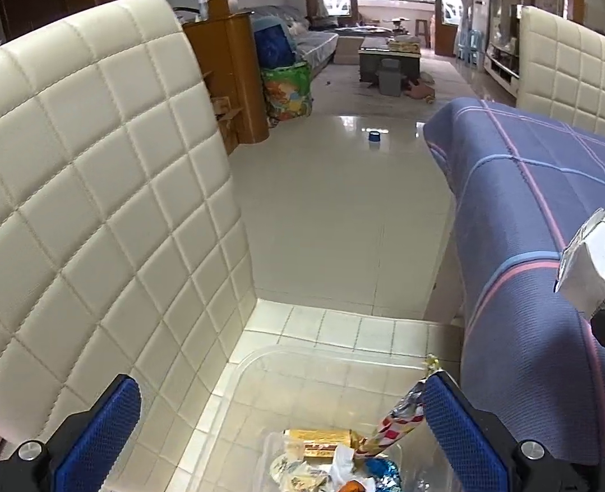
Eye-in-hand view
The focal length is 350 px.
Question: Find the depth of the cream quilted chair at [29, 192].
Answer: About 19.2 cm.

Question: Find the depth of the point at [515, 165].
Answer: About 31.2 cm.

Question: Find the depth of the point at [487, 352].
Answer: About 21.7 cm.

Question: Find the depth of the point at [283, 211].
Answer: About 162.7 cm.

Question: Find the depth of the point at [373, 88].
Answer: About 310.8 cm.

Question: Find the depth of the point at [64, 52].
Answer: About 20.2 cm.

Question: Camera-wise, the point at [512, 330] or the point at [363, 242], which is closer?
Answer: The point at [512, 330].

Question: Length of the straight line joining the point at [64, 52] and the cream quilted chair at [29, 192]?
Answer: About 12.3 cm.

